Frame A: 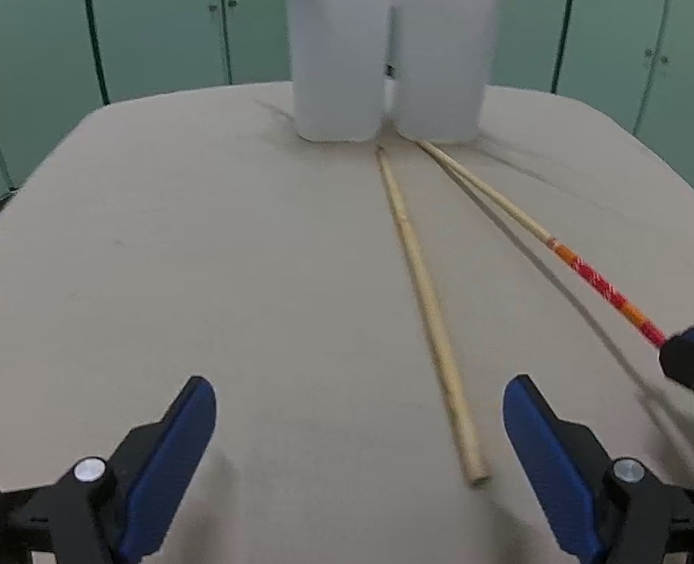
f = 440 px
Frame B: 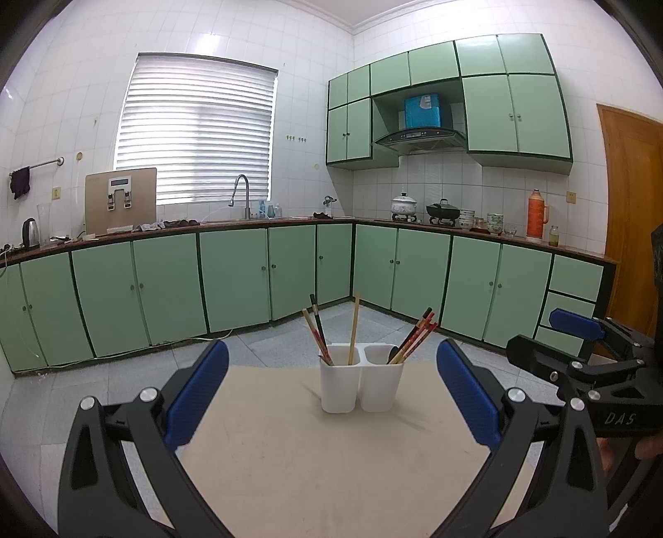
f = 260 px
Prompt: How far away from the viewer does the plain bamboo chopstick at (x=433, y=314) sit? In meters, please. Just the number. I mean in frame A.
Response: 0.181

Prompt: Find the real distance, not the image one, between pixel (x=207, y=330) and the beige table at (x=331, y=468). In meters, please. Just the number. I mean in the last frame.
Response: 1.494

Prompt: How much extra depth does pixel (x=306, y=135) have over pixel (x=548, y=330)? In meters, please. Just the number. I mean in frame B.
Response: 1.213

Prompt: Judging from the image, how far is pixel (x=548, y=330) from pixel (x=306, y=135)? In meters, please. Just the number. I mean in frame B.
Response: 2.691

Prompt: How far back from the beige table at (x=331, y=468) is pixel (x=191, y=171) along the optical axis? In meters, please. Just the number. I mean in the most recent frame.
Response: 1.413

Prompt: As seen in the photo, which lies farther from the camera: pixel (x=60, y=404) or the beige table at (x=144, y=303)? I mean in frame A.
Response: beige table at (x=144, y=303)

